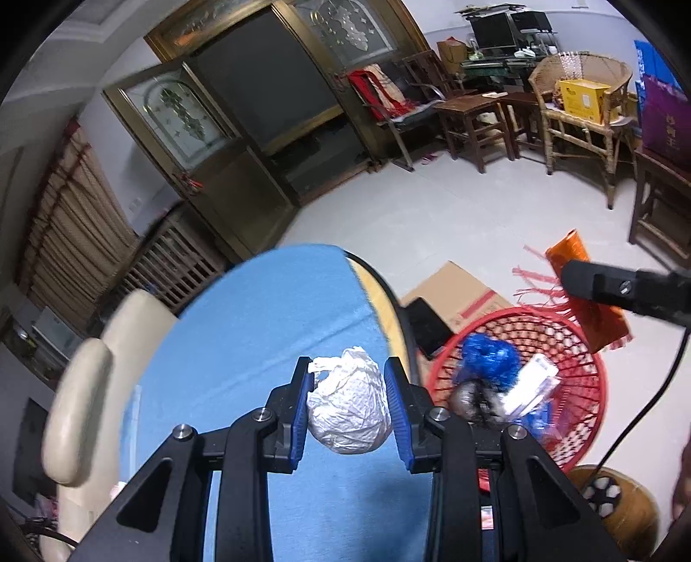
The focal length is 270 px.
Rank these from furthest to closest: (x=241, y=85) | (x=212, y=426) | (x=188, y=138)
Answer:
(x=241, y=85)
(x=188, y=138)
(x=212, y=426)

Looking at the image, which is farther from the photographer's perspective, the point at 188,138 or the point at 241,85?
the point at 241,85

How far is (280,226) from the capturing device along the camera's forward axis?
2.41 metres

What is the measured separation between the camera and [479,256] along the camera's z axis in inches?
46.17

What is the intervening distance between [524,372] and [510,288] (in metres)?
0.81

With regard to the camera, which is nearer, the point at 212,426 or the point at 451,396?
the point at 451,396

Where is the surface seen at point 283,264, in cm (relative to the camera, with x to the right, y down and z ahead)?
(-15.9, -8.1, 67.0)

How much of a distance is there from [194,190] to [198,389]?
1.66 meters

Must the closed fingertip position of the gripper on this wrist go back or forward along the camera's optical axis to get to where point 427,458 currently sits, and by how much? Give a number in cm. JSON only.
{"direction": "back", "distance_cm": 6.6}

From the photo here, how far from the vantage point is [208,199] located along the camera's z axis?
173.3cm

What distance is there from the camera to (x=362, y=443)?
97mm

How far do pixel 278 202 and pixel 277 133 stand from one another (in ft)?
2.41

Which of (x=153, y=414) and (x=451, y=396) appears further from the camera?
(x=153, y=414)

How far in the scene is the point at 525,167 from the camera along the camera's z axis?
4.601ft

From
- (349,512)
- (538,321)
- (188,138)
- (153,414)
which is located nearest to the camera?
(349,512)

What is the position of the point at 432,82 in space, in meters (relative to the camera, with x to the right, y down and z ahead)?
(0.882, -2.146, 1.924)

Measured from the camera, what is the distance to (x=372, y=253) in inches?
63.04

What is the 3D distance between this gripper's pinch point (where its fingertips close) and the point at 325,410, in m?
0.04

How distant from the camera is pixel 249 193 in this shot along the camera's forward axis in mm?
2095

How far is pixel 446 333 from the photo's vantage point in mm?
492

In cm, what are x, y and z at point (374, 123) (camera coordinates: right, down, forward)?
(28.9, -169.3, 221.1)

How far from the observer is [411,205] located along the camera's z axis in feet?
5.68

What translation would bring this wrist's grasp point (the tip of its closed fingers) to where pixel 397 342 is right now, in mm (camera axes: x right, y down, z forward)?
(71, 27, 217)

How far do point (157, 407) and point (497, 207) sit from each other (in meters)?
1.80

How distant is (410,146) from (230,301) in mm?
2455

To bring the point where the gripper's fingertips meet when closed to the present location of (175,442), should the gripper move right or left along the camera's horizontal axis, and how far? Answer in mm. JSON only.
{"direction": "left", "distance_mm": 51}

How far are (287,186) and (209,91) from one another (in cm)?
131.2
